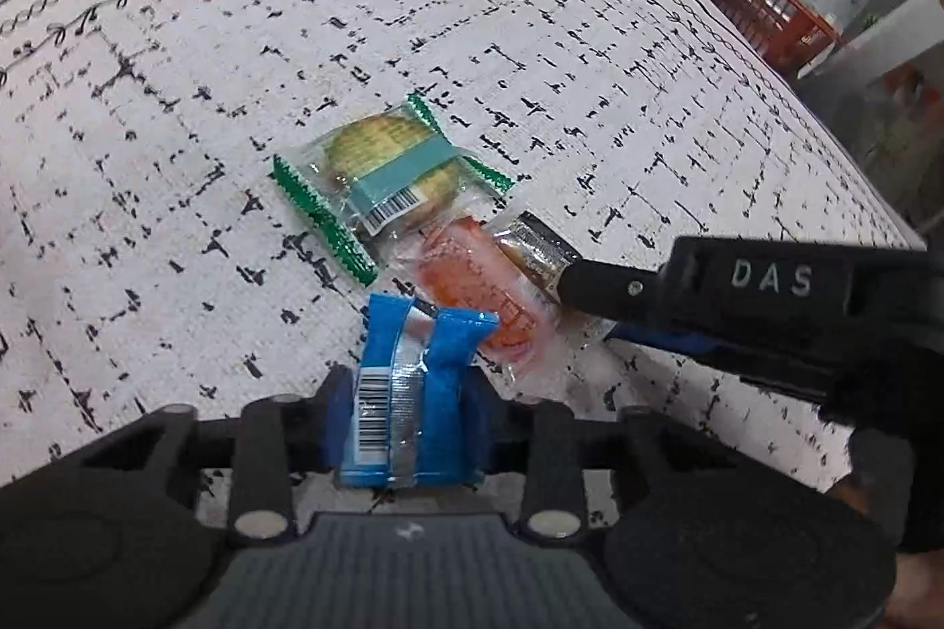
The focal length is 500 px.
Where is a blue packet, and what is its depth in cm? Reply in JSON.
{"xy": [407, 437], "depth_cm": 13.8}
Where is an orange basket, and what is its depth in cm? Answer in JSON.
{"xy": [773, 21], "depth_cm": 35.1}
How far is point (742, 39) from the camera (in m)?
0.36
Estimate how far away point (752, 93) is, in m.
0.32
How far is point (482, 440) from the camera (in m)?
0.11
